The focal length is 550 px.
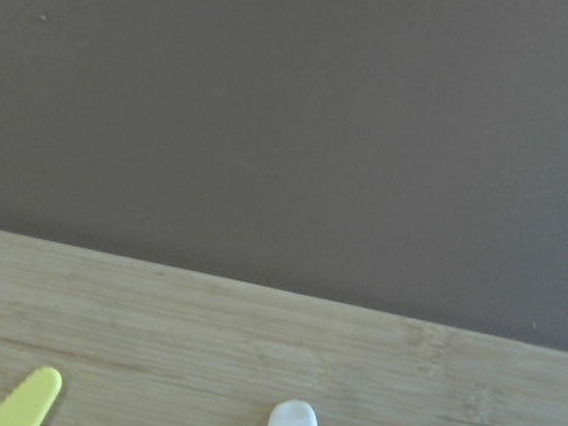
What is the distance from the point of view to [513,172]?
0.240m

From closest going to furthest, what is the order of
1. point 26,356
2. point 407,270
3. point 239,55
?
point 26,356, point 407,270, point 239,55

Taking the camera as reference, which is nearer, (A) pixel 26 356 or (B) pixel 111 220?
(A) pixel 26 356

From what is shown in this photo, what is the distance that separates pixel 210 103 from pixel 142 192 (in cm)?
4.9

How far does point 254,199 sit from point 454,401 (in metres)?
0.110

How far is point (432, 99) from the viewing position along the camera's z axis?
0.248 metres

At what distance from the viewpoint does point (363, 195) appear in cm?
23.4

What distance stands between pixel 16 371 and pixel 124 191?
78 millimetres

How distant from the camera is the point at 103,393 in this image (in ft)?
0.639

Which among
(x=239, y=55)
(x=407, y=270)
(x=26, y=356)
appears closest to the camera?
(x=26, y=356)

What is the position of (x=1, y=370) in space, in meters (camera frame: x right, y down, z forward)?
(-0.098, 0.055, 0.195)

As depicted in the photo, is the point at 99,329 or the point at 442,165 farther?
the point at 442,165

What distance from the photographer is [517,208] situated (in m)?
0.235

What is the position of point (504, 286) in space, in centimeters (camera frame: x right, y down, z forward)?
(9.1, 3.1, 22.5)

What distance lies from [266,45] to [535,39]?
0.127 m

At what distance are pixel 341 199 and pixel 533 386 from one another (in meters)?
0.103

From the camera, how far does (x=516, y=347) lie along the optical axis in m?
0.205

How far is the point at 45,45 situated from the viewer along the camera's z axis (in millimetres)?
247

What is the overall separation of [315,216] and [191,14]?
4.28 inches

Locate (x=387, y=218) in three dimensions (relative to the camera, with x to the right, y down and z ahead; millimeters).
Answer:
(44, 3, 232)

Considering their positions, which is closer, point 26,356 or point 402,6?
point 26,356

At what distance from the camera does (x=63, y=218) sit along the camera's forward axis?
0.743 feet

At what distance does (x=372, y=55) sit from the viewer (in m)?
0.253
